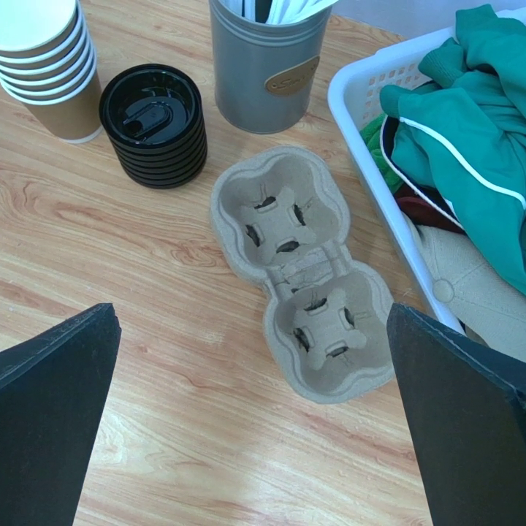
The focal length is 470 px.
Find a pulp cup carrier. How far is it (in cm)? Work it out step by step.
Location: (303, 269)
Endpoints: (252, 157), (364, 393)
Apparent span = √((364 − 252)² + (393 − 157)²) = 261 px
True span ≈ 21.3 cm
Distance from the camera = focal length × true span / apparent span = 470 × 21.3 / 261 = 38.4 cm
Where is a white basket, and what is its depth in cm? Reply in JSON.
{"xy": [353, 98], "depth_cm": 42.9}
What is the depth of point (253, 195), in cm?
41.8
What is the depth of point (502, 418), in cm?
8.1
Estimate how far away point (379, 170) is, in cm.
42.7
